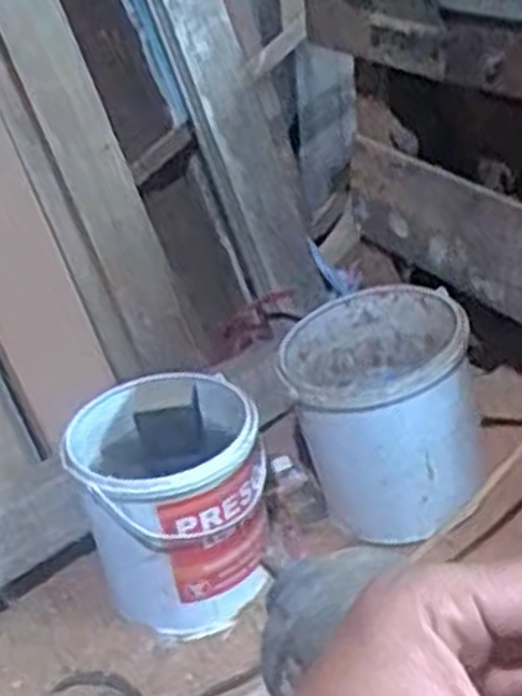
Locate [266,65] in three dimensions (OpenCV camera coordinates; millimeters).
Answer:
(7, -338, 1278)

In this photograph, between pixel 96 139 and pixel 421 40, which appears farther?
pixel 96 139

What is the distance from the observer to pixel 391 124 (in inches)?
42.01

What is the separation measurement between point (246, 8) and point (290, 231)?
52.9 centimetres

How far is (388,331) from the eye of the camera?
1060 millimetres

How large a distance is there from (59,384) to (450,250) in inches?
18.04

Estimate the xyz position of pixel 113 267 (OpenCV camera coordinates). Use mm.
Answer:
(-168, -89, 1163)

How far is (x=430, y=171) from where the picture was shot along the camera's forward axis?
1047mm

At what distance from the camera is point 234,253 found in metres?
1.284

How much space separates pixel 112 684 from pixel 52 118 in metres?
0.594

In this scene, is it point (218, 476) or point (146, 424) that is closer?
point (218, 476)

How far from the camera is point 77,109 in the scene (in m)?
1.110

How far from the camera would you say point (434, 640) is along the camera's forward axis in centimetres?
24.5

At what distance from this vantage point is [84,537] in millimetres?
1024

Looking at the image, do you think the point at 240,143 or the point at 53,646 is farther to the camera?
the point at 240,143

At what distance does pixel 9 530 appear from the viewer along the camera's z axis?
3.260 feet

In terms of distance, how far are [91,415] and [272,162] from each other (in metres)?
0.382

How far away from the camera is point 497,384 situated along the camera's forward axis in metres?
1.061

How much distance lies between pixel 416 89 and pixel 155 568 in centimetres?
52.3

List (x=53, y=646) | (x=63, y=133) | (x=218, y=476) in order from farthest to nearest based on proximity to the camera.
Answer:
1. (x=63, y=133)
2. (x=53, y=646)
3. (x=218, y=476)

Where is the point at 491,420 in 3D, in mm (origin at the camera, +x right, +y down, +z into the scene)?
(248, 78, 1068)

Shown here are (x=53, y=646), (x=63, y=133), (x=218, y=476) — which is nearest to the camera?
(x=218, y=476)

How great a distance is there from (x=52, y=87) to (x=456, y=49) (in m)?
0.428
